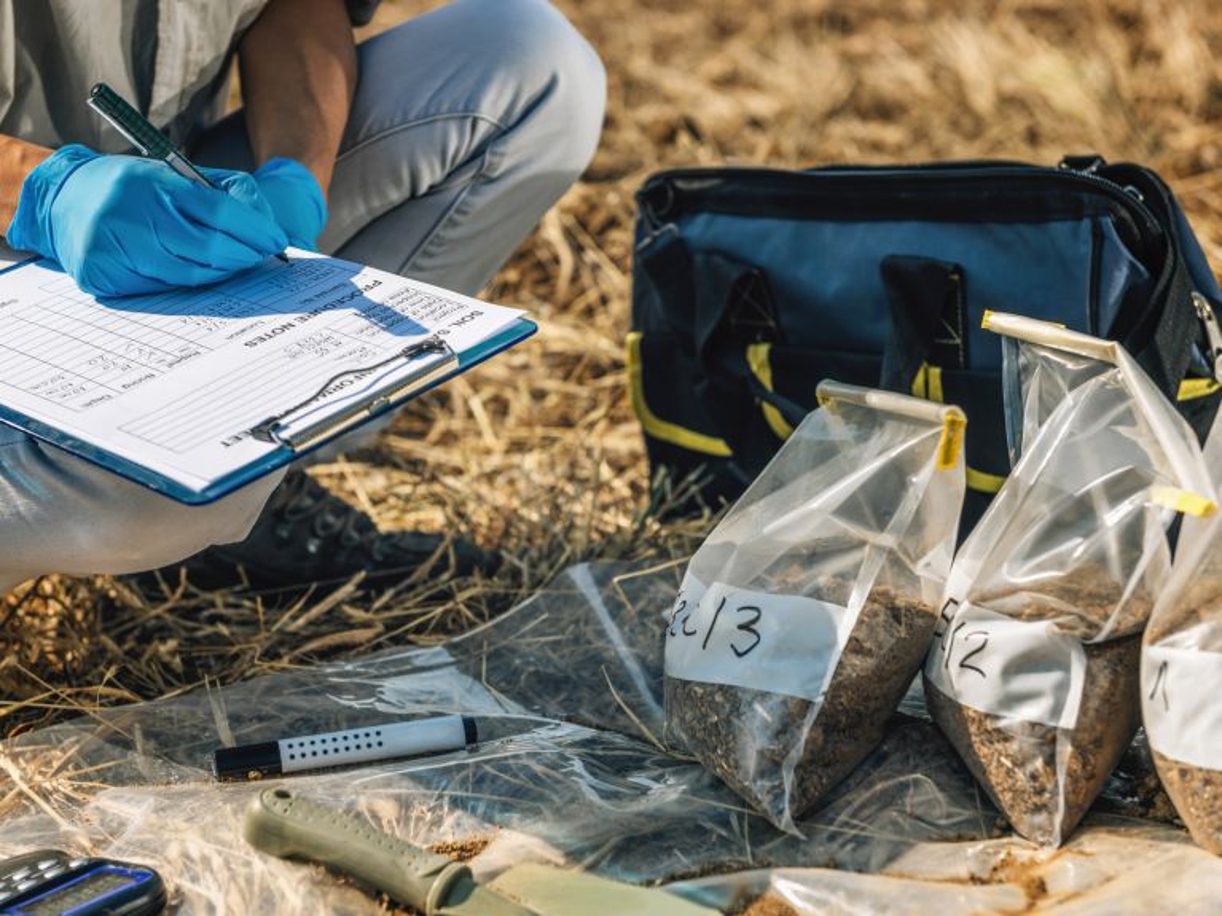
- How far are the black permanent marker seen at x=346, y=747 and the blue nitrile glove seen at x=141, y=222 from each other?
- About 0.31 meters
- What is the depth value of the blue nitrile glove seen at x=141, y=222?
- About 1.22 meters
- Compare the depth of the hiking boot seen at x=325, y=547 and the black permanent marker seen at x=346, y=747. Which is farther?
- The hiking boot
- What's the straight distance from the hiking boot seen at x=325, y=547 over to the plastic sample bag seen at x=1063, y=579?
- About 0.57 meters
- Find the real distance, not the image one, between the spot at x=494, y=88 and the spot at x=956, y=579.
- About 0.52 meters
- How far does the spot at x=826, y=515 sit from the spot at x=109, y=265?
- About 0.41 meters
- distance camera the plastic sample bag seen at x=1063, y=579
- About 1.14 meters
